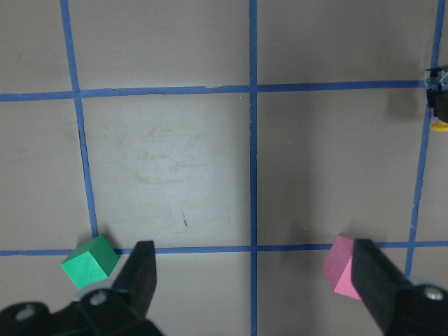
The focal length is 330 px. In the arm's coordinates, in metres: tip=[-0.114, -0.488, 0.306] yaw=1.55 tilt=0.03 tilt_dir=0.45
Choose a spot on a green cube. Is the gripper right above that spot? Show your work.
Green cube: at (91, 262)
Spot straight below the gripper: (239, 144)
Gap right in the image ≈ -0.208 m
Gap up in the image ≈ -0.155 m
Image right, in the arm's axes = (cos(yaw), sin(yaw)) = (cos(1.55), sin(1.55)) = (0.021, 1.000)
Image up, in the arm's axes = (-sin(yaw), cos(yaw)) = (-1.000, 0.021)
Move = gap right × image right + gap up × image up = -0.208 × (0.021, 1.000) + (-0.155) × (-1.000, 0.021) = (0.151, -0.211) m
New position = tip + move = (-0.114, -0.488) + (0.151, -0.211) = (0.037, -0.699) m
Length of the move = √(0.151² + (-0.211)²) = 0.259 m
Lined up (within 0.02 m)? 0.259 ≥ 0.02, so no
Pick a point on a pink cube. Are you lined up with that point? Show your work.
Pink cube: at (337, 267)
Spot straight below the gripper: (239, 144)
Gap right in the image ≈ 0.135 m
Gap up in the image ≈ -0.172 m
Image right, in the arm's axes = (cos(yaw), sin(yaw)) = (cos(1.55), sin(1.55)) = (0.021, 1.000)
Image up, in the arm's axes = (-sin(yaw), cos(yaw)) = (-1.000, 0.021)
Move = gap right × image right + gap up × image up = 0.135 × (0.021, 1.000) + (-0.172) × (-1.000, 0.021) = (0.175, 0.131) m
New position = tip + move = (-0.114, -0.488) + (0.175, 0.131) = (0.061, -0.357) m
Length of the move = √(0.175² + 0.131²) = 0.219 m
Lined up (within 0.02 m)? 0.219 ≥ 0.02, so no
